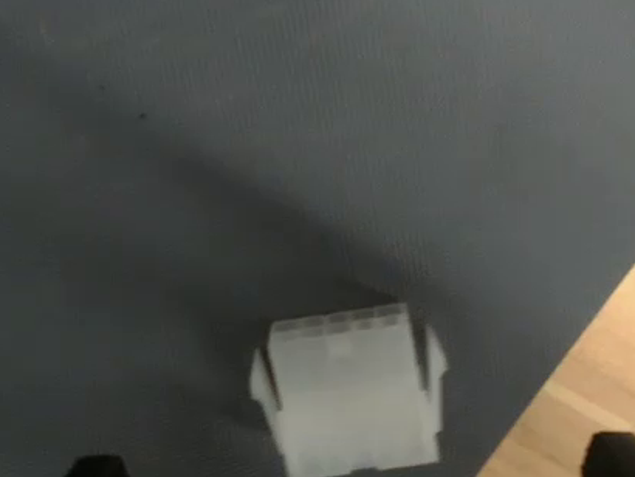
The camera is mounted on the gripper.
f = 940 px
Q1. What's the camera depth reading for the white terminal at (352, 391)?
(A) 49 cm
(B) 27 cm
(C) 88 cm
(D) 15 cm
A1. (D) 15 cm

Q2. Distance of pixel (158, 226) from the lens?
(A) 15 cm
(B) 4 cm
(C) 8 cm
(D) 2 cm
A2. (A) 15 cm

Q3. Can you measure pixel (72, 316) to the white terminal at (352, 391)?
(A) 2 cm
(B) 5 cm
A3. (B) 5 cm

Q4. Estimate, in the real 3D scene, the distance from pixel (426, 50) to pixel (372, 437).
(A) 6 cm
(B) 12 cm
A4. (A) 6 cm

Q5. What's the distance from my viewpoint to pixel (214, 3)?
(A) 14 cm
(B) 39 cm
(C) 24 cm
A5. (A) 14 cm

Q6. From where this photo was taken, how far away is pixel (72, 316)?
(A) 26 cm
(B) 16 cm
A6. (B) 16 cm

Q7. Where along the depth axis is pixel (426, 50), counting from the camera?
(A) 51 cm
(B) 14 cm
(C) 27 cm
(D) 8 cm
A7. (B) 14 cm

Q8. What's the distance from my viewpoint to pixel (401, 273)?
(A) 9 cm
(B) 16 cm
A8. (B) 16 cm

